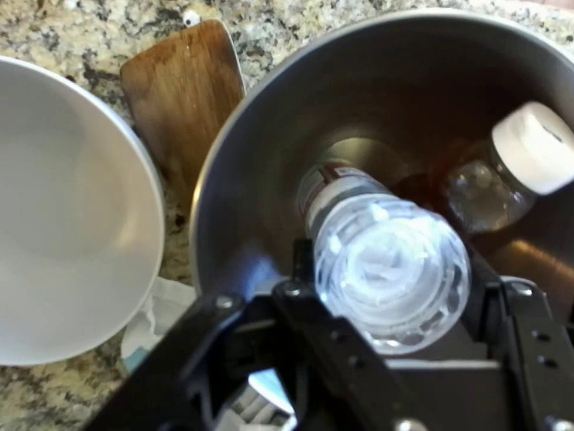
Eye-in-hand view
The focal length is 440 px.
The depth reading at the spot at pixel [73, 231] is 30.0 cm.
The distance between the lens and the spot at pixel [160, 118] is 27.7 cm.
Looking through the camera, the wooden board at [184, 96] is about 27.2 cm away.
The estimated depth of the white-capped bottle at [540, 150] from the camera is 17.9 cm.
